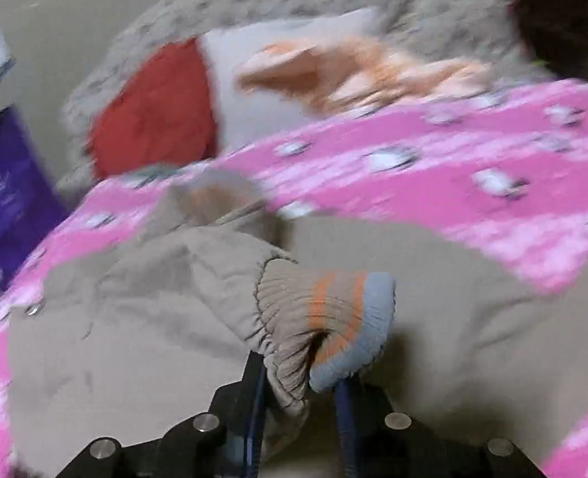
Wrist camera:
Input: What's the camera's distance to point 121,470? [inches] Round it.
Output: Depth: 2 inches.
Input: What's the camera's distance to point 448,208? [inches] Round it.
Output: Depth: 11 inches.
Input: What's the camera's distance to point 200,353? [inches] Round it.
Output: Depth: 7 inches.
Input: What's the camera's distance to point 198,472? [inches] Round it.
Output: Depth: 2 inches.
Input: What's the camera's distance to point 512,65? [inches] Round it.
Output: Depth: 27 inches.
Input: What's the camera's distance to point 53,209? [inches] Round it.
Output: Depth: 24 inches.
